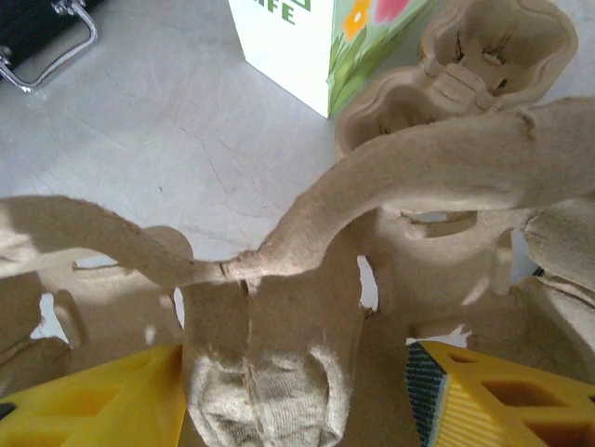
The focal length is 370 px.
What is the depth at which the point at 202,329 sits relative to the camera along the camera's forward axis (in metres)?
0.07

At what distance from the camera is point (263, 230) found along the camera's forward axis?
31.7cm

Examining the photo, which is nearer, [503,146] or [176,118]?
[503,146]

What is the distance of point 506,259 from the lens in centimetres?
9.7

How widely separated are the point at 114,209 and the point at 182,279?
0.30 meters

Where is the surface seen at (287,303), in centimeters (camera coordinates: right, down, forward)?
(-0.1, 1.5, 7.2)

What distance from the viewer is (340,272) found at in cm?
8.1

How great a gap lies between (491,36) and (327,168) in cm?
18.6

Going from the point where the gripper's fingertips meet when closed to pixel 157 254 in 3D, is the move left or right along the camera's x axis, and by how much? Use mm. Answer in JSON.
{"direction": "left", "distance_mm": 26}

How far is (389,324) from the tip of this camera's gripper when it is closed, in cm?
3.0

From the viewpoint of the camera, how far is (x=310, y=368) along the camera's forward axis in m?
0.07

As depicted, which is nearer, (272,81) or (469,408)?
(469,408)

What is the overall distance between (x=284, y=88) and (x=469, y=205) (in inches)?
12.61

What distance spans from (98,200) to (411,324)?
321mm

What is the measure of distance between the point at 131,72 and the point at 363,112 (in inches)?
9.90

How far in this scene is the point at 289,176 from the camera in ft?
1.08

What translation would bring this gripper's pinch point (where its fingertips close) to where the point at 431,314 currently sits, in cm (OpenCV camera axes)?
(3.9, -0.9, 1.3)

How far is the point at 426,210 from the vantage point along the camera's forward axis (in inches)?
2.66

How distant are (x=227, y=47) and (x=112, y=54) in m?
0.12

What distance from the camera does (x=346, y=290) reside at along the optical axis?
80 mm

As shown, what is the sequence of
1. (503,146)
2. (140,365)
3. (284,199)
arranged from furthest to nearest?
(284,199)
(140,365)
(503,146)

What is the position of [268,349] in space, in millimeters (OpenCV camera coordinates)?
(-5, 24, 70)

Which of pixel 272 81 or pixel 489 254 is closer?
pixel 489 254

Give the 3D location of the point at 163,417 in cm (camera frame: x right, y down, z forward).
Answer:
(-2.8, 4.1, 7.7)

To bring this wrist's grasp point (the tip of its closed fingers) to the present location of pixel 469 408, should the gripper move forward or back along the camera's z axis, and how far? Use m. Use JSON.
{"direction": "back", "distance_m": 0.030}

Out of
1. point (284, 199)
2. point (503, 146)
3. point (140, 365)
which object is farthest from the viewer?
point (284, 199)

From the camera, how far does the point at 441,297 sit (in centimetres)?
10.3
